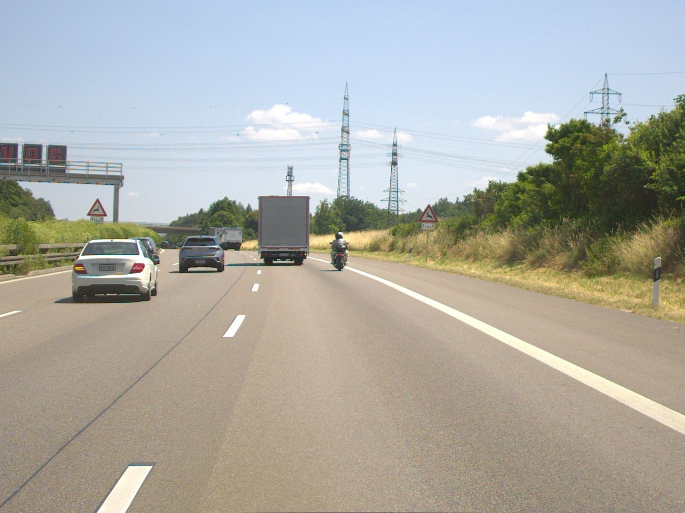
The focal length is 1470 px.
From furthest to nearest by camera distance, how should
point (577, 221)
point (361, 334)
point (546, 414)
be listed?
point (577, 221), point (361, 334), point (546, 414)

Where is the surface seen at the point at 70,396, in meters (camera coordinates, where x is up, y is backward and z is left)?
(-1.31, -13.83, 2.56)

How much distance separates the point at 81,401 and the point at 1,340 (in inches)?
322

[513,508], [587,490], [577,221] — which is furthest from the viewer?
[577,221]

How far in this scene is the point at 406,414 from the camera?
40.5ft

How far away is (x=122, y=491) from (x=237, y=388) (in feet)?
19.0

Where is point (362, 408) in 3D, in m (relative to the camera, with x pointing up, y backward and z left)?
(-1.32, -12.79, -0.17)

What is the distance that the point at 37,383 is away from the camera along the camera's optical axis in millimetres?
15028

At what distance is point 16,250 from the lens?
52.1m

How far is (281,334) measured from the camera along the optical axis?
22.1 meters

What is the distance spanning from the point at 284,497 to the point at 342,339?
12549 mm

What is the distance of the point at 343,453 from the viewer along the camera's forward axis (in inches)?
405

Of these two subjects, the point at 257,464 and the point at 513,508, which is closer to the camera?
the point at 513,508

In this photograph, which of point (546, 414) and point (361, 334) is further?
point (361, 334)

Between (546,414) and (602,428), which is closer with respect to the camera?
(602,428)

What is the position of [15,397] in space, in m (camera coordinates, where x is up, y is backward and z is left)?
(-1.31, -13.74, 3.06)

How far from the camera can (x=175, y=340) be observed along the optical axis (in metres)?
20.8

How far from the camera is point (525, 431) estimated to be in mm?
11344

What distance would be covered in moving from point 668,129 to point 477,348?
31.2 meters

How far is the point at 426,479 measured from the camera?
9.14 metres

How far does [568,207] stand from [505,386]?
172 feet

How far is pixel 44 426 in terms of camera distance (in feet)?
37.9

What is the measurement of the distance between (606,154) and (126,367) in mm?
42791
